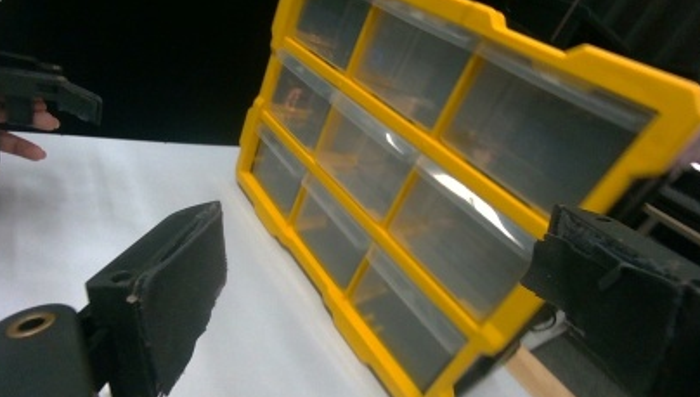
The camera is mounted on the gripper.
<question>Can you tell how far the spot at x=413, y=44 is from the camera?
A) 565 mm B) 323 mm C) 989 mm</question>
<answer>B</answer>
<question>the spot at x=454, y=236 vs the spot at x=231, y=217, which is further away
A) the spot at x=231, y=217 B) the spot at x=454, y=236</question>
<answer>A</answer>
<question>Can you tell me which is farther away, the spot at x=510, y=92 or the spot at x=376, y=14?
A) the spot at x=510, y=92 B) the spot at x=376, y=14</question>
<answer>B</answer>
